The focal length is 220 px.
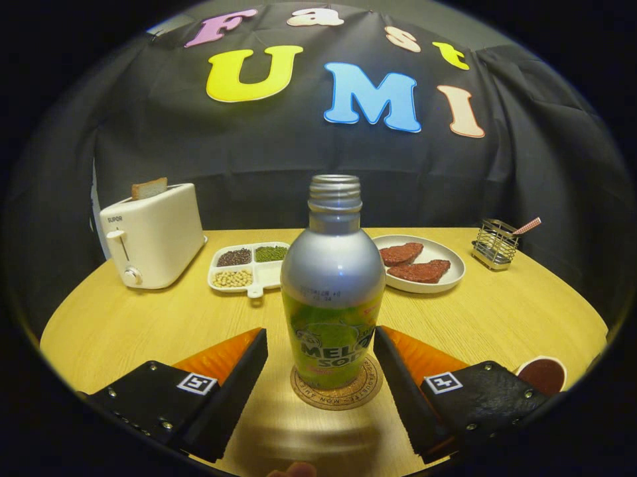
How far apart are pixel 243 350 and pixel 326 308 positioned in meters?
0.059

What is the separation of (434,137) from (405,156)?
158mm

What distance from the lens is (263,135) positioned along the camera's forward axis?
1.703ft

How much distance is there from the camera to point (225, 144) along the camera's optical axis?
0.506m

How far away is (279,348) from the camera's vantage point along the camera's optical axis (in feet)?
0.667

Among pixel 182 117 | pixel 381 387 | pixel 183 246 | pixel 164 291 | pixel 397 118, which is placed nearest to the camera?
pixel 381 387

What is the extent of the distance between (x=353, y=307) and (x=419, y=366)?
5.2 centimetres

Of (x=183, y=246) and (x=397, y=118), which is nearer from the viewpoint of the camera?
(x=183, y=246)

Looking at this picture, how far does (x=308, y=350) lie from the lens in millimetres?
117

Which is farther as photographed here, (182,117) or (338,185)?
(182,117)

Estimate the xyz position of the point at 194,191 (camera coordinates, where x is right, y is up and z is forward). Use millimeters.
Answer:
(-248, 109, 375)

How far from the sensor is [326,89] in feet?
1.611

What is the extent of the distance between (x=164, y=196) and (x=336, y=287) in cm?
31.0

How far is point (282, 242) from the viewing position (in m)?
0.458

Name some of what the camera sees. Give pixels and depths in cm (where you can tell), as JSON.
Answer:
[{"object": "round cork coaster", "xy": [338, 391], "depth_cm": 14.6}, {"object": "round table", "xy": [111, 324]}, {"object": "white toaster", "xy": [154, 235], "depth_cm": 23.9}, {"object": "silver bottle", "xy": [332, 291], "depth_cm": 9.4}, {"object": "plate", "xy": [454, 273], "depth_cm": 32.4}, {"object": "white cup", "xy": [541, 373]}]

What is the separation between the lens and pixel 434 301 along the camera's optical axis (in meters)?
0.277

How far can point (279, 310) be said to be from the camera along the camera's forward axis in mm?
262

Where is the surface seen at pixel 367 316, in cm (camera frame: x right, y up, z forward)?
(2.6, -4.7, 10.6)
